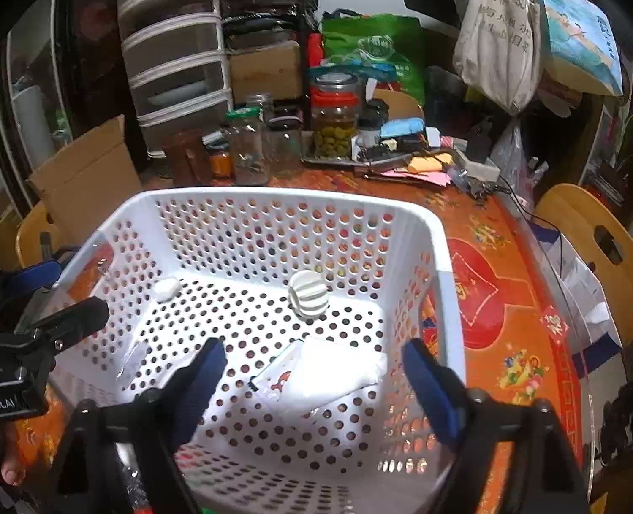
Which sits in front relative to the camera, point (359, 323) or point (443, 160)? point (359, 323)
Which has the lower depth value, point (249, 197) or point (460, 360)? point (460, 360)
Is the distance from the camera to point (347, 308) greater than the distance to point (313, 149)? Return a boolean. false
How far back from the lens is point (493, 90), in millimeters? about 454 millimeters
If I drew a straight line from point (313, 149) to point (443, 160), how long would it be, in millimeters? about 282 millimeters
